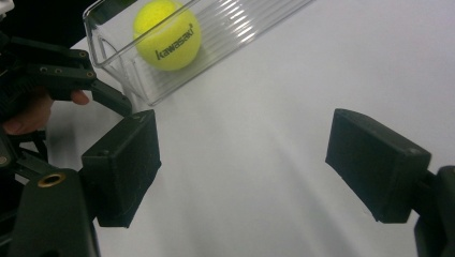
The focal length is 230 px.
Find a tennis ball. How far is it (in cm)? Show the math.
Position in the image: (167, 46)
Edges: (134, 35), (200, 35)
Size in pixels = 200 − 134 = 66 px
Real size ≈ 6.1 cm
Distance = focal length × real size / size in pixels = 230 × 6.1 / 66 = 21.3 cm
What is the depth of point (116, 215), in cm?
7.3
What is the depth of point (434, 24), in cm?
18.6
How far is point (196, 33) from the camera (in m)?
0.23
